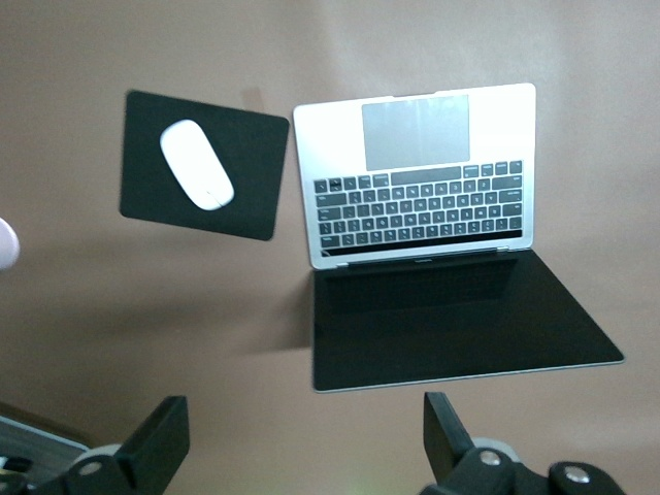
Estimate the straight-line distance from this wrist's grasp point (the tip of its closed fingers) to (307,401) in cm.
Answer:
46.7

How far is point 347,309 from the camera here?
0.472 meters

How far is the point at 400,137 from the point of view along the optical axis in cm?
50.6

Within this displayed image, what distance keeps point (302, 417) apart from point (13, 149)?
0.538m

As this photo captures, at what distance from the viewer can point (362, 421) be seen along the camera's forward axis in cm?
60.9

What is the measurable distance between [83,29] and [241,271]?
1.153 ft

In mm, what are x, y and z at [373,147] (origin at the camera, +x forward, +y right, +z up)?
(509, 52, 132)

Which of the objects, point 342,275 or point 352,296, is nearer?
point 352,296

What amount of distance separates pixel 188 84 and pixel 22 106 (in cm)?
21.1

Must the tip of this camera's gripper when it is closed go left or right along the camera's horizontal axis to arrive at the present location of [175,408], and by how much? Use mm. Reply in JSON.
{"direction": "left", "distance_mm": 44}

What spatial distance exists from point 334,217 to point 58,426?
1.740 feet

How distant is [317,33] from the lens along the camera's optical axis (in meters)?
0.482

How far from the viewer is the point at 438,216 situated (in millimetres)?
532

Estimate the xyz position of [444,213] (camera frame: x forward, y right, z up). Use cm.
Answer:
(53.2, 14.9, 5.0)

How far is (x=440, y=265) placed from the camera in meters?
0.535

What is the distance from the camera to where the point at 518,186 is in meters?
0.523

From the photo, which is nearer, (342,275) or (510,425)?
(342,275)

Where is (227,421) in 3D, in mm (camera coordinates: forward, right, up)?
(607, -161, -259)

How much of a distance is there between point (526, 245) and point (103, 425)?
676 millimetres

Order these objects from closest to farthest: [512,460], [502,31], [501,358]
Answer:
[512,460], [501,358], [502,31]

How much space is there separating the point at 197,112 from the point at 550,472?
51.4 cm

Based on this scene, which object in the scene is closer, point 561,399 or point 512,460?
point 512,460

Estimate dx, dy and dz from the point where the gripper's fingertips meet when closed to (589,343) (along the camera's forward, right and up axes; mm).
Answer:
(225, 262, -28)

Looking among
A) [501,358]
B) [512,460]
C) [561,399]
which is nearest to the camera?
[512,460]

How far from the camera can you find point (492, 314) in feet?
1.444

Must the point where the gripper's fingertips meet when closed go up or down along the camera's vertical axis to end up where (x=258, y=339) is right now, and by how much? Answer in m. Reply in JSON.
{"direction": "down", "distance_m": 0.065}

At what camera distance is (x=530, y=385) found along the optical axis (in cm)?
59.9
